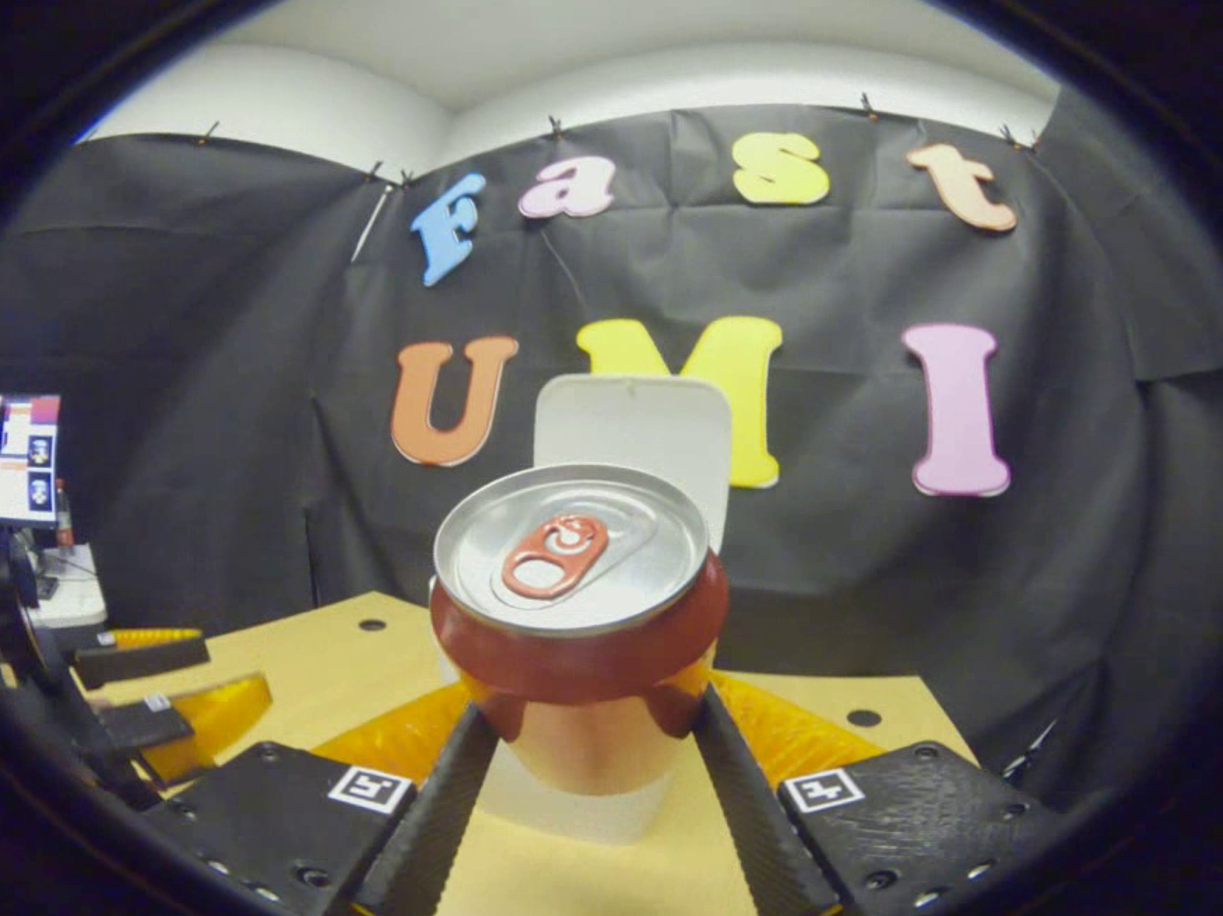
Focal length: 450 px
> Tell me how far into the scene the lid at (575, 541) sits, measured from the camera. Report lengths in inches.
3.5
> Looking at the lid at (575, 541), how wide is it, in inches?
2.2
